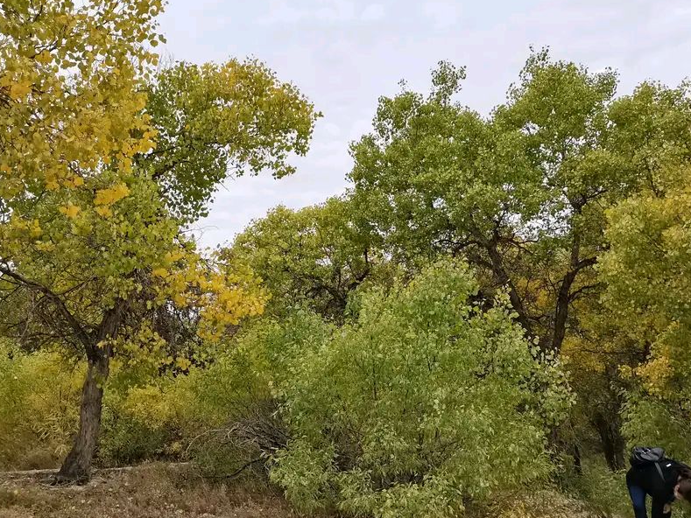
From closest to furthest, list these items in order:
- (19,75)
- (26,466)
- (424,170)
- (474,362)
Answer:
(19,75) < (474,362) < (26,466) < (424,170)

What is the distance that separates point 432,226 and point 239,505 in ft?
31.3

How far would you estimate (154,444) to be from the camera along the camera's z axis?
51.7 ft

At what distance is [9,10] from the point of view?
17.2 feet

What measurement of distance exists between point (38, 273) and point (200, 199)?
331 centimetres

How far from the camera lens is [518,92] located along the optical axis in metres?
19.1

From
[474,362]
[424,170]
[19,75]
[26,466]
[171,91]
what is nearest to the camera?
[19,75]

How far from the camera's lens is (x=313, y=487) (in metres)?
9.75

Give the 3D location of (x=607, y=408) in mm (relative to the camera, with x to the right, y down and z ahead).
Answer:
(9669, 5524, 23939)

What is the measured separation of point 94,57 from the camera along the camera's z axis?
5334mm

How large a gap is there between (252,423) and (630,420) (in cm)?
877

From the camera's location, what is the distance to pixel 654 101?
17455mm

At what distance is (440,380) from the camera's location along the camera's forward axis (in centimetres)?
1001

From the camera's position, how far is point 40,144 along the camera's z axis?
4.58m

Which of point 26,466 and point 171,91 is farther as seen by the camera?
point 26,466

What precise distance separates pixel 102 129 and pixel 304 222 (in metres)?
14.4

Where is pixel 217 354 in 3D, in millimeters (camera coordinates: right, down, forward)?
(-2446, 1835, 12363)

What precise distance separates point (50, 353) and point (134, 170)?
7.61 meters

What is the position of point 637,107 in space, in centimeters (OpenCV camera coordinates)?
(763, -397, 1709)

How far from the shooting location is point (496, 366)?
35.7 ft

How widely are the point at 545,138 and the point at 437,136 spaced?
9.50 ft

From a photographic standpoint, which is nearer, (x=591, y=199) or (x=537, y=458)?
(x=537, y=458)

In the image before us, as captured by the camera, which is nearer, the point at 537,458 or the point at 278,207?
the point at 537,458
